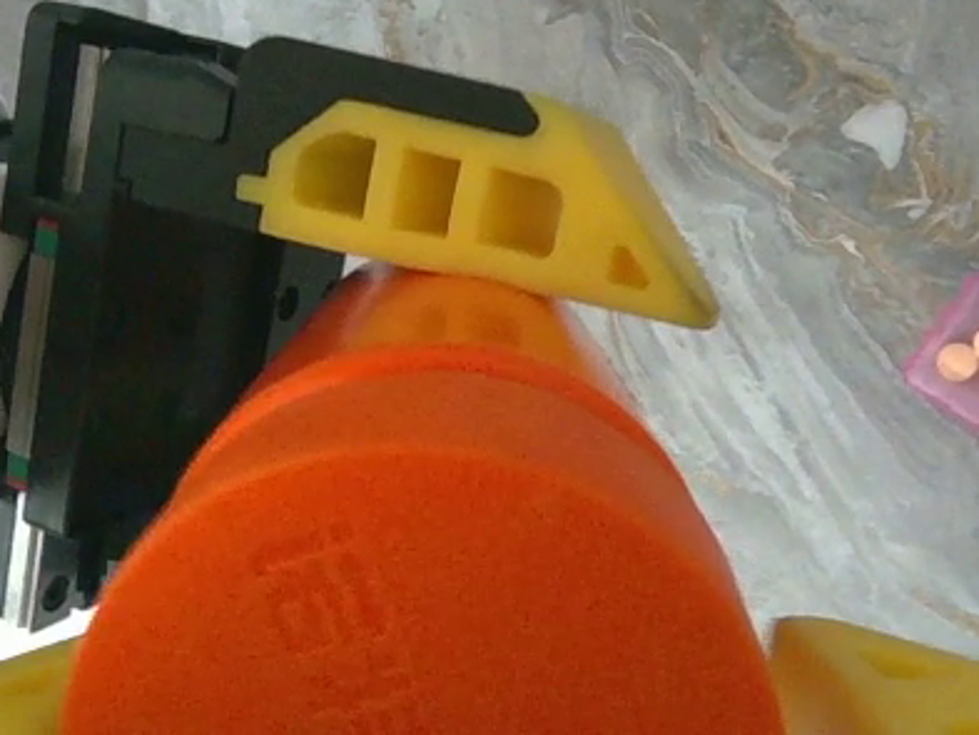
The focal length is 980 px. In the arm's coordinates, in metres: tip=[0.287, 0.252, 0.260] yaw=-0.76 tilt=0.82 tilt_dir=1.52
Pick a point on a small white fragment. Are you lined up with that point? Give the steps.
Small white fragment: pixel (875, 135)
Spot straight below the gripper: (460, 671)
Offset right in the picture ≈ -0.003 m
Offset up in the picture ≈ 0.116 m
Picture right, in the arm's axes = (cos(yaw), sin(yaw)) = (cos(-0.76), sin(-0.76)) = (0.725, -0.689)
Picture up, in the arm's axes = (-sin(yaw), cos(yaw)) = (0.689, 0.725)
Move = offset right · picture right + offset up · picture up = -0.003 · (0.725, -0.689) + 0.116 · (0.689, 0.725) = (0.078, 0.086) m
Target = tip + move = (0.287, 0.252) + (0.078, 0.086) = (0.365, 0.338) m
Length of the move = √(0.078² + 0.086²) = 0.116 m
Lined up (within 0.02 m)? 0.116 ≥ 0.02, so no
